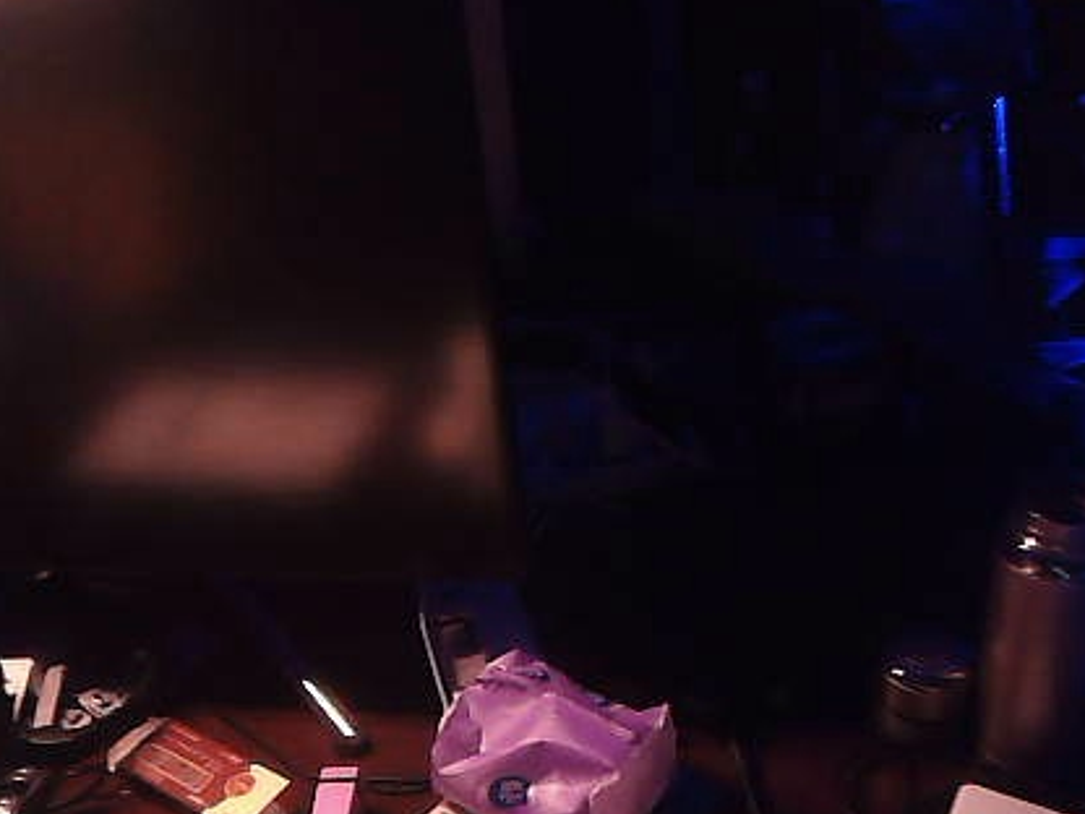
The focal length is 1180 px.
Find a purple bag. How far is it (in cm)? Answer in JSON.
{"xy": [546, 760], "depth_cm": 75.3}
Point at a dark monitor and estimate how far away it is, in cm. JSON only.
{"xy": [89, 251], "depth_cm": 71.7}
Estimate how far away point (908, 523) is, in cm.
104.5
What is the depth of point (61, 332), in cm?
75.2
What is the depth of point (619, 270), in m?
1.282
